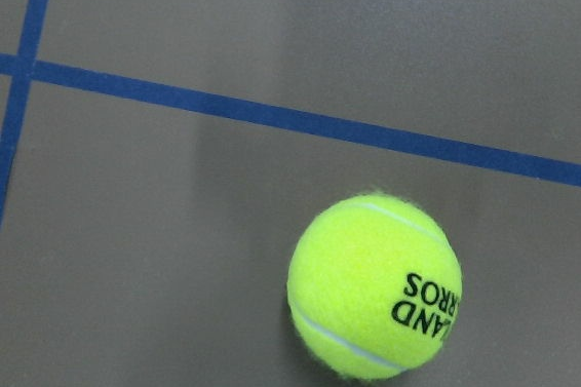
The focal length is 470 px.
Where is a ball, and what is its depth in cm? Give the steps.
Position in the image: (375, 273)
Opposite edges: (341, 201), (405, 370)
Apparent span = √((405 − 341)² + (370 − 201)²) = 181 px
True span ≈ 6.5 cm
Depth = focal length × true span ÷ apparent span = 470 × 6.5 ÷ 181 = 16.9 cm
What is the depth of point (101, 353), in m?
0.23
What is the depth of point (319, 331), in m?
0.17
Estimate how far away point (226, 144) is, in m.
0.23
